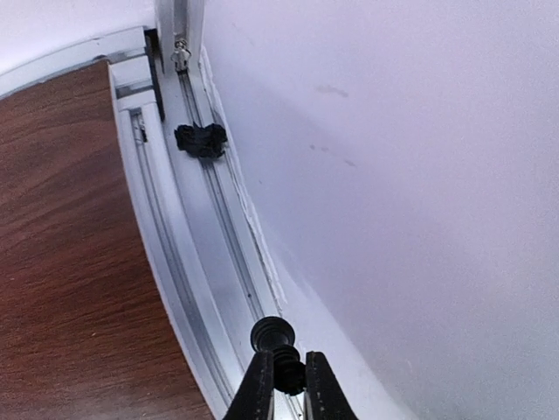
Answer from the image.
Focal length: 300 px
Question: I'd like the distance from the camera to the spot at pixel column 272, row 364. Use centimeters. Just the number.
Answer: 8.4

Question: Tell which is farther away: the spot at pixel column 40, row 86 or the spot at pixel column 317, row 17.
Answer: spot at pixel column 40, row 86

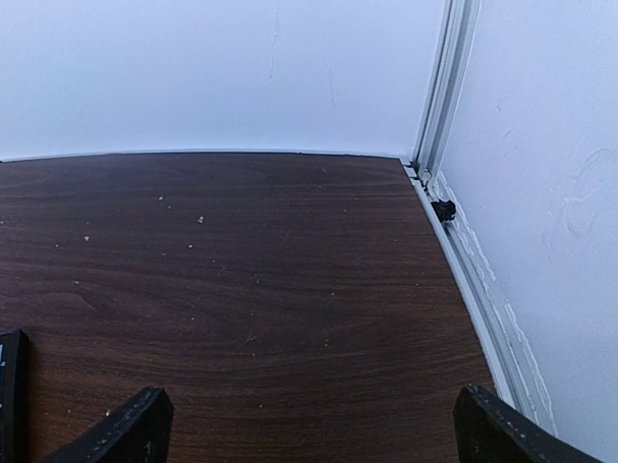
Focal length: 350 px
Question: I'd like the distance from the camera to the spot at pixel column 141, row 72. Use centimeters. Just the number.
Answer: 35.7

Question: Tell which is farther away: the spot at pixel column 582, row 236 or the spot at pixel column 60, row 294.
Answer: spot at pixel column 60, row 294

